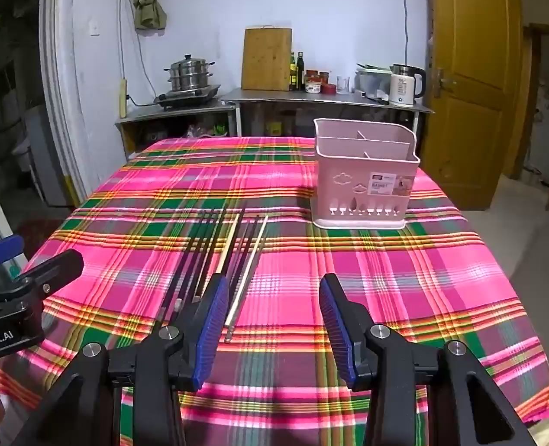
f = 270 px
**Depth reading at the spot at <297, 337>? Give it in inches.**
about 9.5 in

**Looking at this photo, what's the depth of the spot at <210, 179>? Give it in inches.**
about 20.2 in

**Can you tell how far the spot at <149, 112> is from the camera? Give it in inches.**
about 53.3 in

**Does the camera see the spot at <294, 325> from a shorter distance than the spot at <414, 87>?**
yes

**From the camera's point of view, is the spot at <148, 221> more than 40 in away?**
no

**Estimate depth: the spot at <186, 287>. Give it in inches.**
about 11.6 in

